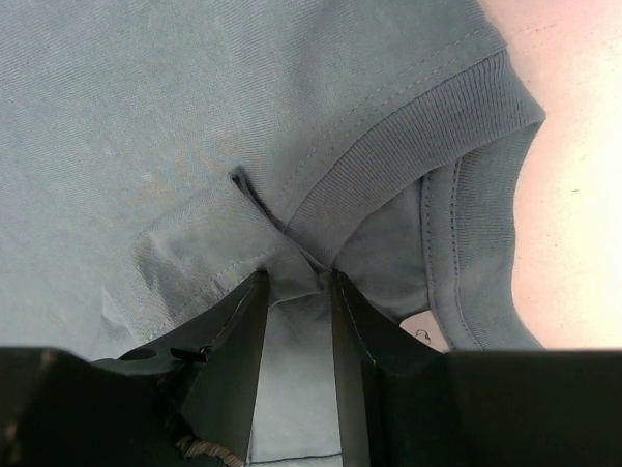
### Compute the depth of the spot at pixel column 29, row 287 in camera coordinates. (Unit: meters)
About 0.169 meters.

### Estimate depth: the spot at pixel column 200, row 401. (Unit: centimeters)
About 6.5 centimeters.

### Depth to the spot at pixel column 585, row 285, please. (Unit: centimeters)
About 14.3 centimeters.

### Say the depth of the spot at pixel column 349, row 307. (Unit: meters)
About 0.106 meters.

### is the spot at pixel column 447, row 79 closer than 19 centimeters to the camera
Yes.

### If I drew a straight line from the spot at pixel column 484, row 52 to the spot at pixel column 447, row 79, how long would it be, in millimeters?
About 11 millimeters.

